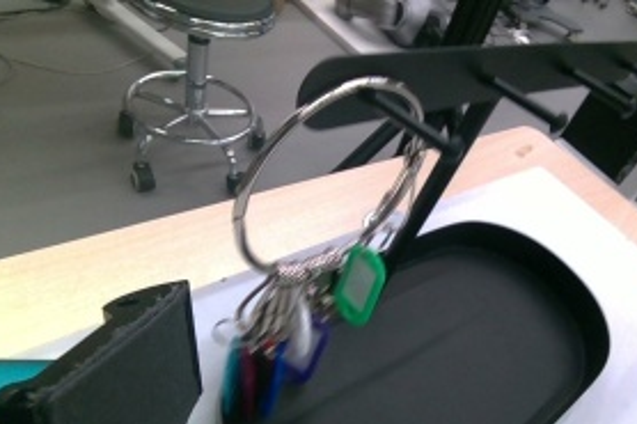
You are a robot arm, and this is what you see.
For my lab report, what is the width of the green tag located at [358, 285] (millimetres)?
19 millimetres.
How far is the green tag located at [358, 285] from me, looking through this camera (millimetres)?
225 millimetres.
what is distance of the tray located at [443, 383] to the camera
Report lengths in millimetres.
321 millimetres.
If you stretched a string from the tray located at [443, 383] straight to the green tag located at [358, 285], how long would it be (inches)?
5.0 inches.
